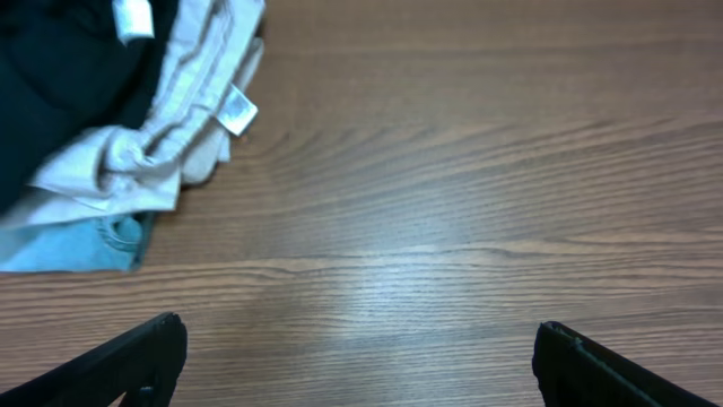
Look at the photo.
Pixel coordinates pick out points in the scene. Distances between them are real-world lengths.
how far between the spot at (575, 320) and the spot at (151, 332)
A rough figure will do. 34 cm
what's the real distance the spot at (262, 214) to the spot at (224, 85)
A rough figure will do. 12 cm
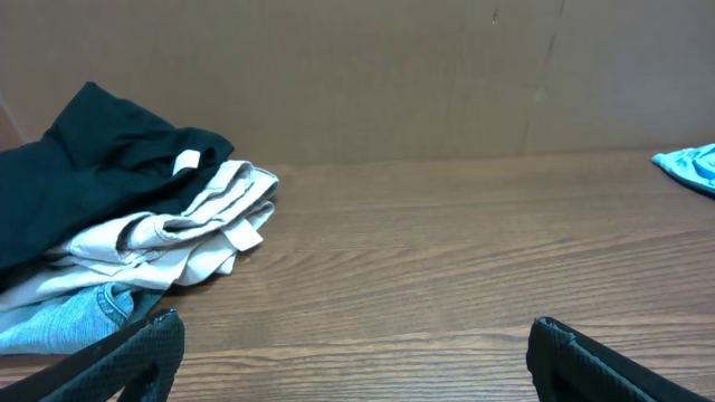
how far between the spot at (637, 141) and the spot at (553, 86)
A rough figure will do. 23 cm
what's the real distance the spot at (391, 73) to the spot at (256, 57)
A rough figure will do. 20 cm
